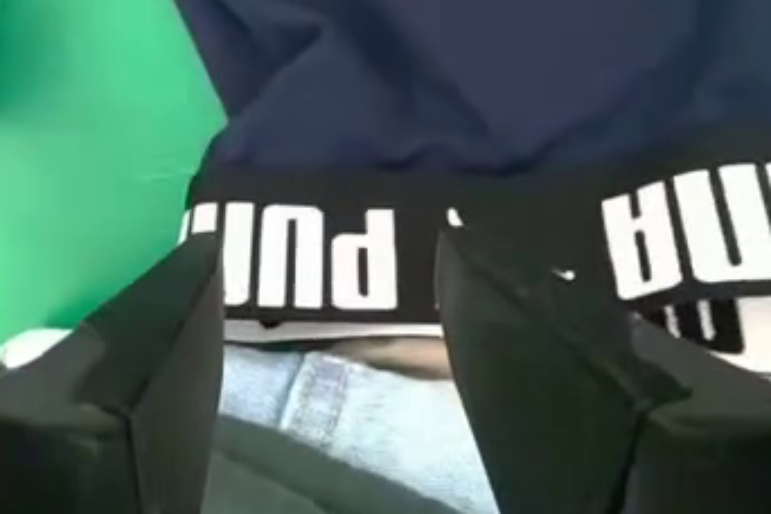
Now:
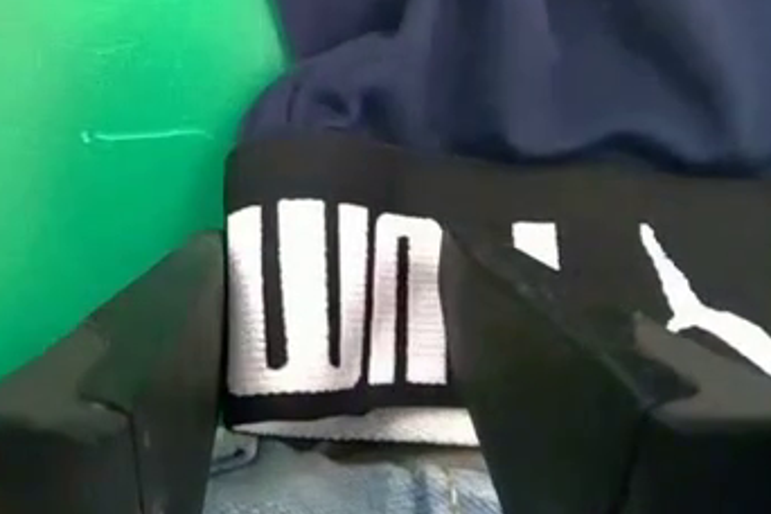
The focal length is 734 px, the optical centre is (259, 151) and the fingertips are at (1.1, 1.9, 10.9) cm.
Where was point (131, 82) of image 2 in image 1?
[153, 146]
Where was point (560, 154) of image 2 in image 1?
[395, 161]
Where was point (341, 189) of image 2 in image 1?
[262, 195]
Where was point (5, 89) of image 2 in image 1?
[91, 158]
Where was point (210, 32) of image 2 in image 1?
[190, 114]
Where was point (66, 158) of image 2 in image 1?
[126, 193]
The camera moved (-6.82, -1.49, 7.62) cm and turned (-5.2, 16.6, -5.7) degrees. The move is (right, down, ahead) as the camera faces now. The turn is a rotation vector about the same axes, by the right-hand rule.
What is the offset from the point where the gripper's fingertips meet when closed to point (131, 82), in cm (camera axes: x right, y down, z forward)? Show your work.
Match in image 1: (153, 146)
Lens distortion: small
Without the rotation = (153, 146) rotated by (5.2, -16.6, 5.7) degrees = (-77, 52)
Parallax in x = -77 − 131 = -208 px
Pixels from centre = -77 − 259 = -336 px
Depth = (focal length × move right − pixels from centre × move ahead) / parallax = (734 × (-6.82) − (-336) × 7.62) / (-208) = (-5005.88 − (-2560.32)) / (-208) = -2445.56 / (-208) = 11.8 cm
Right of the camera = (x − centre x) × depth / focal length = (131 − 259) × 11.8 / 734 = -2.1 cm
Down from the camera = (y − centre y) × depth / focal length = (82 − 151) × 11.8 / 734 = -1.1 cm
Offset = (right, down, depth) − fingertips = (-2.1, -1.1, 11.8) − (1.1, 1.9, 10.9) = (-3.2, -3.0, 0.9) cm
Would closing now pinch that exact spot? no
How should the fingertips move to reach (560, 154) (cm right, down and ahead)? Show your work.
Match in image 1: (395, 161)
Lens distortion: small
Without the rotation = (395, 161) rotated by (5.2, -16.6, 5.7) degrees = (182, 97)
Parallax in x = 182 − 560 = -378 px
Pixels from centre = 182 − 259 = -77 px
Depth = (focal length × move right − pixels from centre × move ahead) / parallax = (734 × (-6.82) − (-77) × 7.62) / (-378) = (-5005.88 − (-586.74)) / (-378) = -4419.14 / (-378) = 11.7 cm
Right of the camera = (x − centre x) × depth / focal length = (560 − 259) × 11.7 / 734 = 4.8 cm
Down from the camera = (y − centre y) × depth / focal length = (154 − 151) × 11.7 / 734 = 0.0 cm
Offset = (right, down, depth) − fingertips = (4.8, 0.0, 11.7) − (1.1, 1.9, 10.9) = (3.7, -1.9, 0.8) cm
Would closing now pinch that exact spot? maybe
